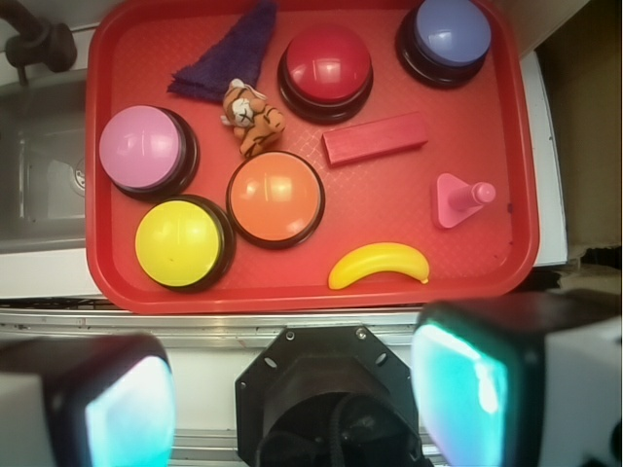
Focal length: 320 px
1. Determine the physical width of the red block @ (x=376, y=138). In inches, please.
1.2 inches
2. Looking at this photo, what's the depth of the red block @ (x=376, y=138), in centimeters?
28.1 centimeters
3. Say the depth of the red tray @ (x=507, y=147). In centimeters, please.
29.4 centimeters
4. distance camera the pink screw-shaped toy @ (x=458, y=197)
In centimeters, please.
26.3 centimeters
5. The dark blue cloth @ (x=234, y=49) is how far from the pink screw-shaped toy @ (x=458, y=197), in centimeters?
23.3 centimeters
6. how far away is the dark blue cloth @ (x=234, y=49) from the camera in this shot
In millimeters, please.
278 millimeters
